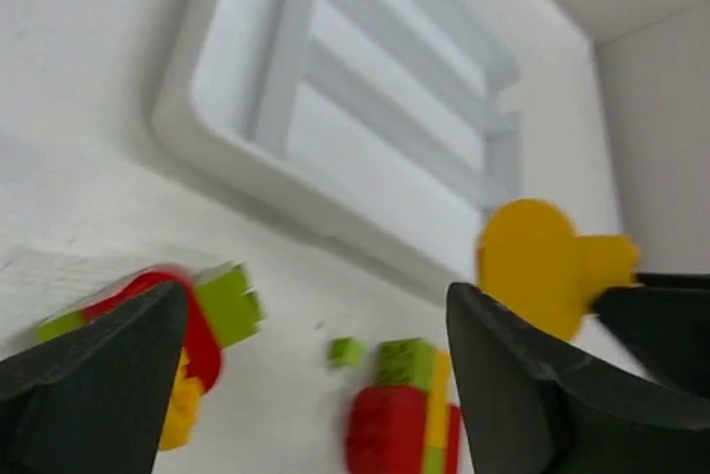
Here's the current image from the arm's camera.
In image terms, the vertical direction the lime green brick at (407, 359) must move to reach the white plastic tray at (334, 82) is up.
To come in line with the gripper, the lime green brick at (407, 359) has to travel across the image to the left.
